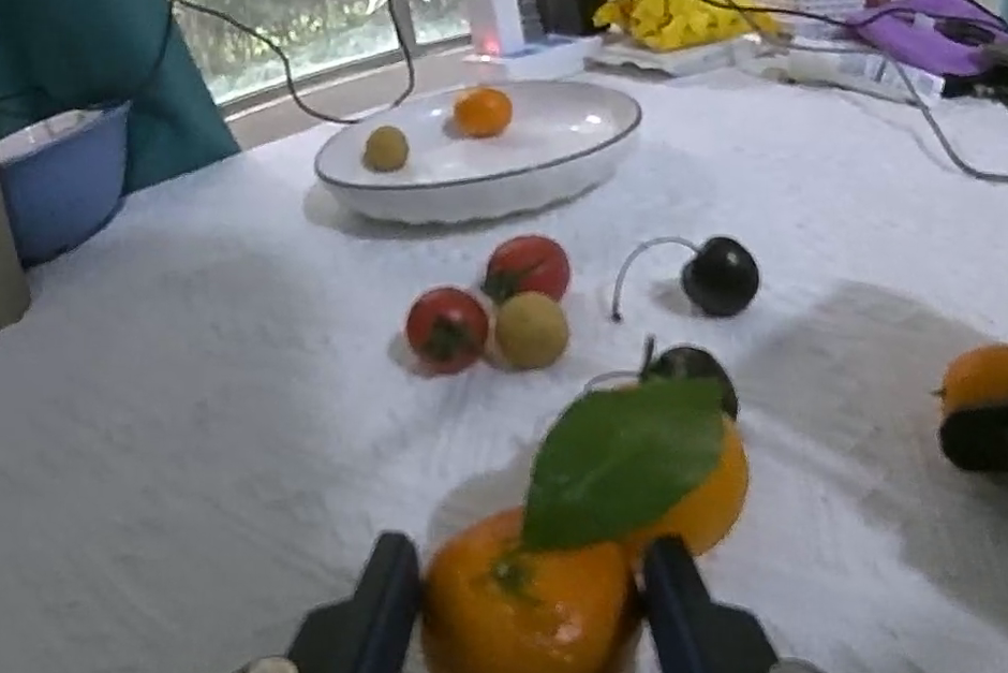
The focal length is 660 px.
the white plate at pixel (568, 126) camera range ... 37 centimetres
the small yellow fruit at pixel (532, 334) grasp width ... 2 centimetres
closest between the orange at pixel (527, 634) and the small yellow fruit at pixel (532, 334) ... the orange
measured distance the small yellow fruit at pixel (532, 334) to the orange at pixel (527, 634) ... 12 centimetres
